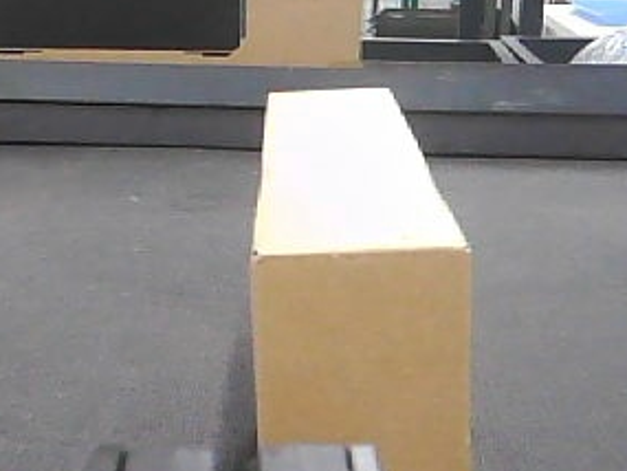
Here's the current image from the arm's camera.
As far as I can tell, the point at column 221, row 38 is 0.98 m from the camera.
As far as I can tell, the point at column 183, row 366 is 0.55 m from the camera.
The camera's distance to the point at column 438, row 302 comes out to 0.27 m.
In the real scene, the point at column 183, row 366 and the point at column 51, row 47 are separated by 0.52 m, point to point.
The camera is separated from the point at column 51, row 47 by 0.98 m.
The point at column 509, row 315 sits 0.63 m from the camera.
